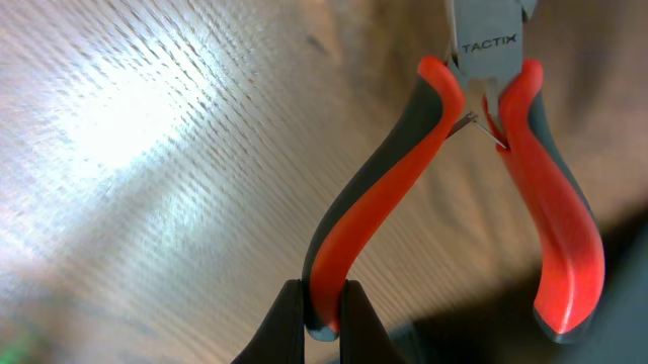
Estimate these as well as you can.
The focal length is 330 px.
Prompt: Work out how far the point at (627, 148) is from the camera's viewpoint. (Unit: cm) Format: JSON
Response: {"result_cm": 14.7}

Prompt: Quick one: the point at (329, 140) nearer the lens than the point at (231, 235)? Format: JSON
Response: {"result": true}

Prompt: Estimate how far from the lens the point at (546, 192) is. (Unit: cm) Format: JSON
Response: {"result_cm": 8.3}

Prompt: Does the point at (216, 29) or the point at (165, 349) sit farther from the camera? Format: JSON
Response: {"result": "point at (165, 349)"}

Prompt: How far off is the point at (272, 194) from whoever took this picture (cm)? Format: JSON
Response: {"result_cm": 15.2}

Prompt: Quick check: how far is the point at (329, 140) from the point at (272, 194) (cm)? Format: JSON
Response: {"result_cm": 3.7}

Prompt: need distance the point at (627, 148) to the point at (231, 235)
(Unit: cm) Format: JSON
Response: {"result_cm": 18.9}

